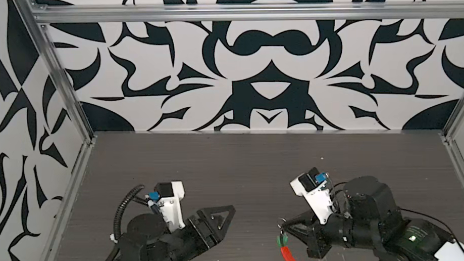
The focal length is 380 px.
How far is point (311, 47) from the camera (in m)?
1.052
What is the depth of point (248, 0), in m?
0.957
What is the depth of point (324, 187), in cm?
66.1
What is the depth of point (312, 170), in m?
0.653
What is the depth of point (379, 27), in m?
1.009
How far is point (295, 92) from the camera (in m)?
1.161
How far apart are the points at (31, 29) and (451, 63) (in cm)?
113.5
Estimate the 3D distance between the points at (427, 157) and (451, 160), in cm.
7.6
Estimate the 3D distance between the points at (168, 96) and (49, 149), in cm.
36.6
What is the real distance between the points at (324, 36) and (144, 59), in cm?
50.1
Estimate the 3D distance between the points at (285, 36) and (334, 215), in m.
0.572
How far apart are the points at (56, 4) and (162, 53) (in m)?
0.274
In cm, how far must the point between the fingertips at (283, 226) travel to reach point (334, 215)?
11.9
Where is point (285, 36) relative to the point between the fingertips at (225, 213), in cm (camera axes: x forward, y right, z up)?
27.9, 14.0, 44.4
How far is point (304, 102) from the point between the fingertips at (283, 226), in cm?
55.2
